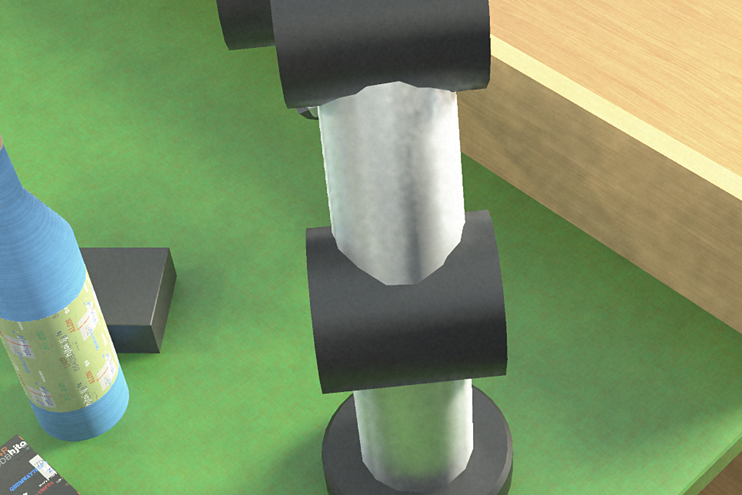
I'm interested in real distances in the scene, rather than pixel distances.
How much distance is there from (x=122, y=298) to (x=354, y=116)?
1.320ft

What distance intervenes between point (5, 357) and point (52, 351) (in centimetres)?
16.6

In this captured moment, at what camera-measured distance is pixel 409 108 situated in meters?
0.731

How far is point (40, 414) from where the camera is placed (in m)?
1.001

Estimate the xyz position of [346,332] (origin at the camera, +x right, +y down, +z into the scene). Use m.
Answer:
(-0.015, 0.052, 0.778)

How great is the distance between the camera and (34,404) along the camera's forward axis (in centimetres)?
99.6

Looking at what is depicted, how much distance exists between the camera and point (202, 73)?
4.337 feet

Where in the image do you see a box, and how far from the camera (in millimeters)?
[132, 294], 1068 millimeters

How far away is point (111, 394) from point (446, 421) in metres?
0.290

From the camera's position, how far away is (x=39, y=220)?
87.7cm

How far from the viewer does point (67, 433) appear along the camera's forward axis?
39.72 inches

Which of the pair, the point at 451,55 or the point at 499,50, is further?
the point at 499,50

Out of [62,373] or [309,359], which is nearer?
[62,373]

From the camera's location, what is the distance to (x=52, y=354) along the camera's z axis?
0.937m

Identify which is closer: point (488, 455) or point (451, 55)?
point (451, 55)

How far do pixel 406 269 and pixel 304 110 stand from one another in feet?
0.920

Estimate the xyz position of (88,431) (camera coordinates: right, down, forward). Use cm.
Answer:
(-22.4, 14.6, 101.1)

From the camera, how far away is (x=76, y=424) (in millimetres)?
1000
